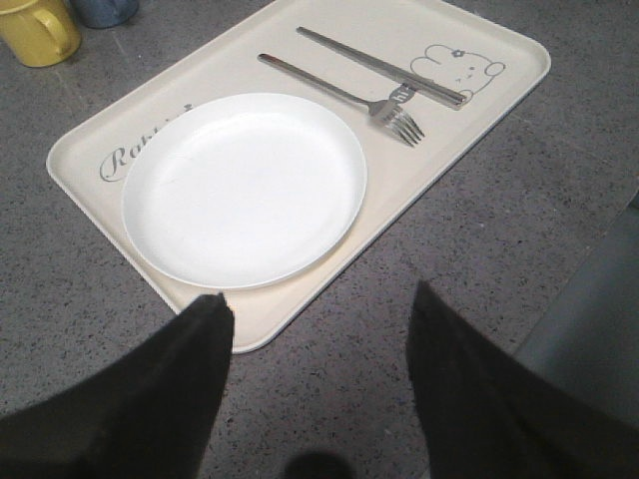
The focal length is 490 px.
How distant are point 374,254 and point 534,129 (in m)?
0.172

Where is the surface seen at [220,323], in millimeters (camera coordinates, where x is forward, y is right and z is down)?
(113, -23, 25)

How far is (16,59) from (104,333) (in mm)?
354

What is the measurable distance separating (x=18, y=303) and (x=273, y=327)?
0.186m

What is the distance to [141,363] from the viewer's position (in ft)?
0.277

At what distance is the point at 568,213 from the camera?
1.137ft

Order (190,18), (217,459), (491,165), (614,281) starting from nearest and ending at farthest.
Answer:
(217,459)
(614,281)
(491,165)
(190,18)

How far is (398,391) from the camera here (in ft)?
0.948

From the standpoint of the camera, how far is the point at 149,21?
534mm

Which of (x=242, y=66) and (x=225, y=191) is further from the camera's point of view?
(x=242, y=66)

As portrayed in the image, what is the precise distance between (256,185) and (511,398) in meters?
0.320

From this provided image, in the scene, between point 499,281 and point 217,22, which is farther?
point 217,22

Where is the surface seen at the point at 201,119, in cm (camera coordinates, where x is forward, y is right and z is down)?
(41.4, -10.0, -8.3)

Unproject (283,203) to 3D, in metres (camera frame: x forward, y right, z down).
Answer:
(0.369, -0.028, -0.011)

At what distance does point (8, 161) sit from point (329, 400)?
13.72 inches

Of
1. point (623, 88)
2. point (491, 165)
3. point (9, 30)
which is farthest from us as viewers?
point (9, 30)

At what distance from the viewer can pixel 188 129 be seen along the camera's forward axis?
0.410 m

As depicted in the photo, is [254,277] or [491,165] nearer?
[254,277]

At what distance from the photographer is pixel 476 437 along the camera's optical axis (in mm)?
84

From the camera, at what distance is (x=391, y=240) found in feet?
1.140

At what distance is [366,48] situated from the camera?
0.471 meters

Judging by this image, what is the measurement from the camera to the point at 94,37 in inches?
20.71

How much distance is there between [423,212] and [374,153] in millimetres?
68
